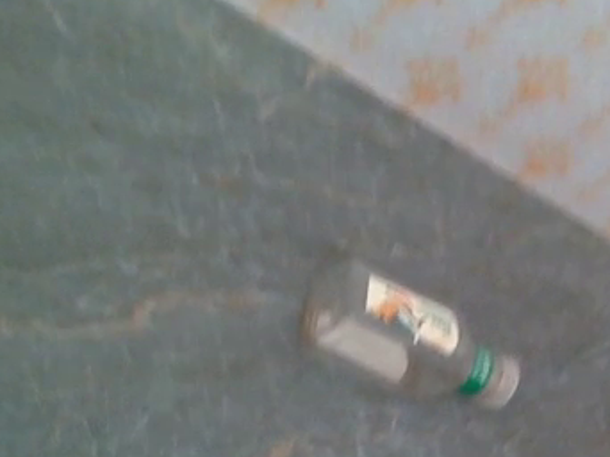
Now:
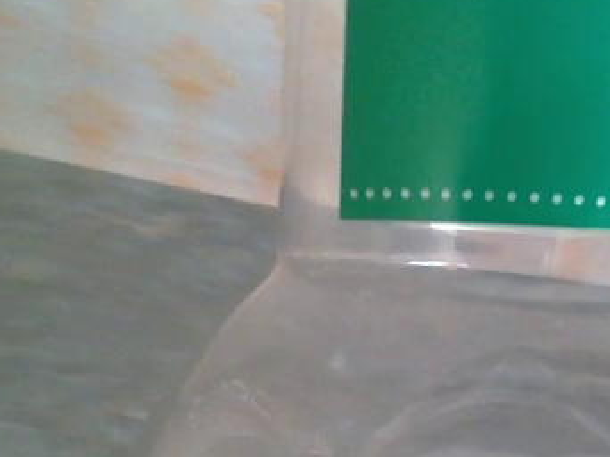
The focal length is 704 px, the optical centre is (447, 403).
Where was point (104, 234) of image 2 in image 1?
out of view
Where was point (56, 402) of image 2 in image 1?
out of view
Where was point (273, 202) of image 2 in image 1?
out of view
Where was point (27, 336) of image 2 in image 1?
out of view
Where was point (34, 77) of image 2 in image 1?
out of view
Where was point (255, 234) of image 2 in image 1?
out of view
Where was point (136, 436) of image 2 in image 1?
out of view
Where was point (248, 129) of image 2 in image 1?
out of view
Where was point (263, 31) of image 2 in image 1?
out of view
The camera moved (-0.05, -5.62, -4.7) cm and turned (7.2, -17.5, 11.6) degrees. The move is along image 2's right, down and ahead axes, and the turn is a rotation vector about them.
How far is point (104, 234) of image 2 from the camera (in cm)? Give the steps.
Same point in image 1: out of view, so can't triangulate
Estimated depth: about 52.5 cm
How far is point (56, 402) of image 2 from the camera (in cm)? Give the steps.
Same point in image 1: out of view, so can't triangulate
Estimated depth: about 44.7 cm
